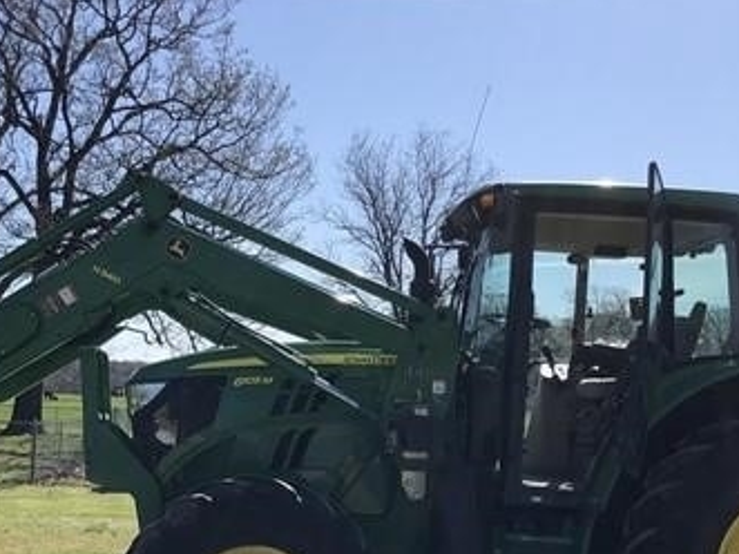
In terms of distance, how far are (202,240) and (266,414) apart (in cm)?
98

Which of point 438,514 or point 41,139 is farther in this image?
point 41,139

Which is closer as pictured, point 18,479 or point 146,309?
point 146,309

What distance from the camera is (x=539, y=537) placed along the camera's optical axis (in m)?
5.52

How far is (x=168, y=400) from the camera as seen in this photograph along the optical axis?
6740 mm

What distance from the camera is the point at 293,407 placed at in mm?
6176

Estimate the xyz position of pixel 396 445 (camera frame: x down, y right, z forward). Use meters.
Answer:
(0.84, 0.13, 5.82)

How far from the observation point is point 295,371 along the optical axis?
19.7 feet

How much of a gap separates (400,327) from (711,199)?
1696 millimetres

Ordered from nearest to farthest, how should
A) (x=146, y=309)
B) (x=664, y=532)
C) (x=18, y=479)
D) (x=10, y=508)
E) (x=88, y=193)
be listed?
(x=664, y=532), (x=146, y=309), (x=10, y=508), (x=18, y=479), (x=88, y=193)

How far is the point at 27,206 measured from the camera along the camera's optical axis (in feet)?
108

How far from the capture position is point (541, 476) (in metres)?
5.85

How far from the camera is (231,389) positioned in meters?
6.38

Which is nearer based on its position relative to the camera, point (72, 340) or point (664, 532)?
point (664, 532)

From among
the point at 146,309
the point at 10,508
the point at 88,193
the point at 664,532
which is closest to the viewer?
the point at 664,532

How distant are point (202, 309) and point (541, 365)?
1.77 metres

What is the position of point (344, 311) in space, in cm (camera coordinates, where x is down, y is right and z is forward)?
(18, -12, 599)

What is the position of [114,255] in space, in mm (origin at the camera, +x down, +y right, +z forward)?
(-104, -1280, 5989)

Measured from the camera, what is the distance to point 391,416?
590cm

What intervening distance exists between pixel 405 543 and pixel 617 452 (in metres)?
1.24

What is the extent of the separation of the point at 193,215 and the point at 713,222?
271 cm

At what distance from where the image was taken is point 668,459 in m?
5.34

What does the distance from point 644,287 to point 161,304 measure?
2452 mm
